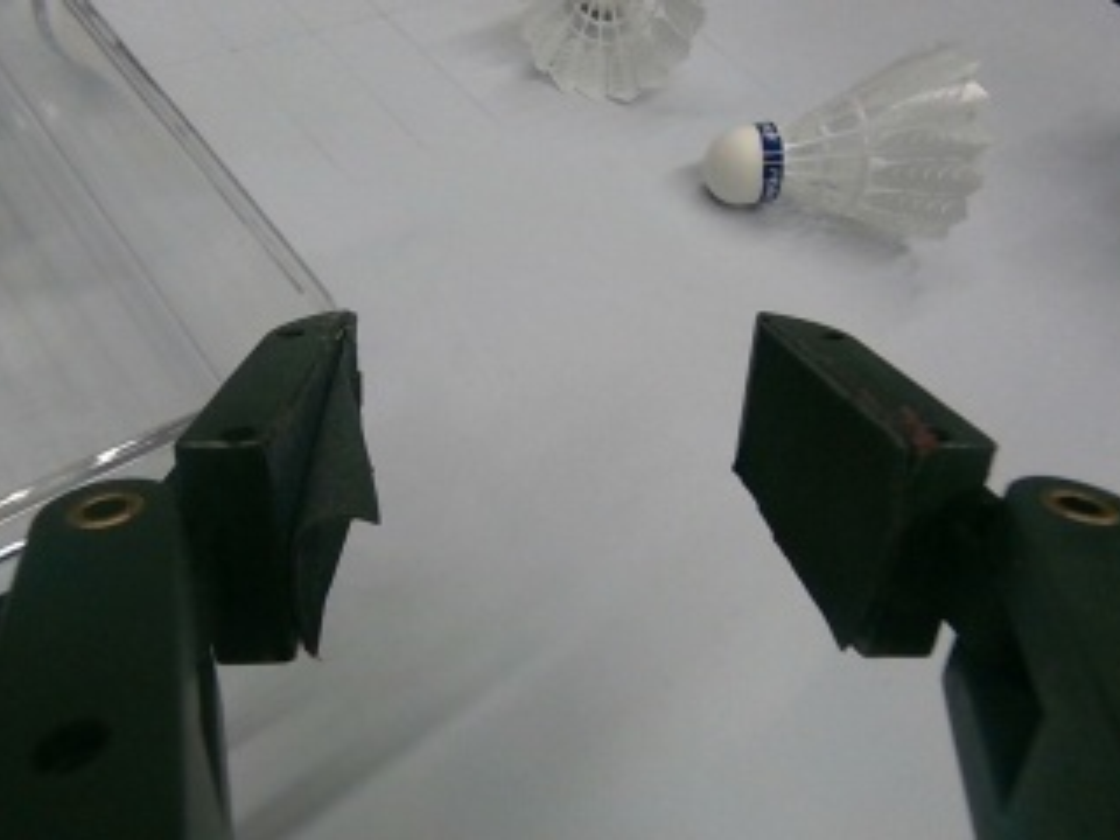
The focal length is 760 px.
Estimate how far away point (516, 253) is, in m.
0.229
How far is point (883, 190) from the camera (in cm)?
24.1
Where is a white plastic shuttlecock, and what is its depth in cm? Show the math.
Pixel: (876, 155)
Opposite edges: (833, 103), (886, 233)
Apparent span = sqrt((886 - 833)^2 + (233 - 103)^2) = 140 px
True span ≈ 4.6 cm
Distance = focal length * true span / apparent span = 760 * 4.6 / 140 = 25.0 cm
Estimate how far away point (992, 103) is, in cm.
34.0
